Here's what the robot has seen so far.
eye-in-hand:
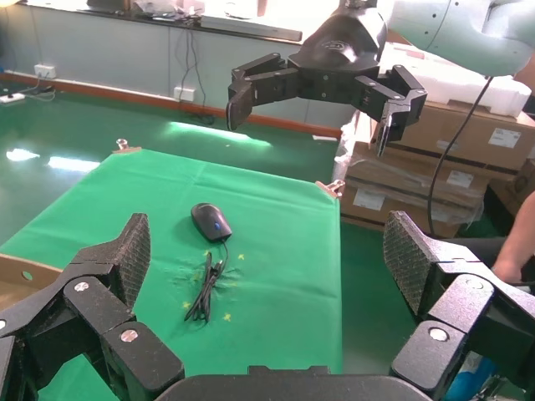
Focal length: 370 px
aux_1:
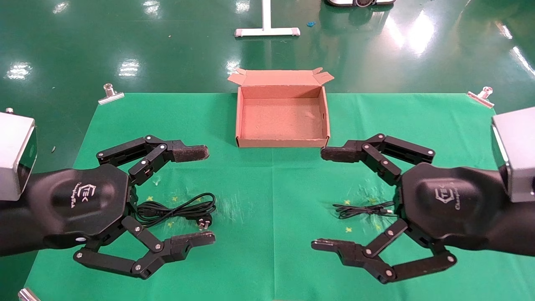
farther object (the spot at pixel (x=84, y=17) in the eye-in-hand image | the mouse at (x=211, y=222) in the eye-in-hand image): The spot at pixel (x=84, y=17) in the eye-in-hand image.
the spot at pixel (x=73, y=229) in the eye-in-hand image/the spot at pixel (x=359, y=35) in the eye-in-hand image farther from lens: The spot at pixel (x=73, y=229) in the eye-in-hand image.
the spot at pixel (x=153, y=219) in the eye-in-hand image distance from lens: 72.3cm.
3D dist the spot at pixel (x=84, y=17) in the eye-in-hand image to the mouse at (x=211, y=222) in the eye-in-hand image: 268.3cm.
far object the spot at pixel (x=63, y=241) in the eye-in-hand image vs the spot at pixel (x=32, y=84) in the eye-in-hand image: The spot at pixel (x=32, y=84) in the eye-in-hand image.
